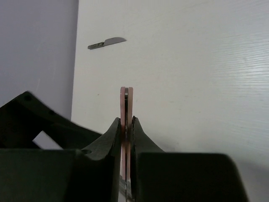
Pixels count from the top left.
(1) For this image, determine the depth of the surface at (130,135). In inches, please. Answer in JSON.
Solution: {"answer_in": 4.3}
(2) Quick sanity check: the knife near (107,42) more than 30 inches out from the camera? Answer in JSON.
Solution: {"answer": false}
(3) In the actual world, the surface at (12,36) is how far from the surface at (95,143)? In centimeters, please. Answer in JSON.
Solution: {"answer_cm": 75.5}
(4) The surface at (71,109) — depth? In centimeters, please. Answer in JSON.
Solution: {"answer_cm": 75.3}
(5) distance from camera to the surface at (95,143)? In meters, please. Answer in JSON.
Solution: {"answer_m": 0.088}
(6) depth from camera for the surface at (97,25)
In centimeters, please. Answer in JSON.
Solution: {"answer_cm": 57.8}
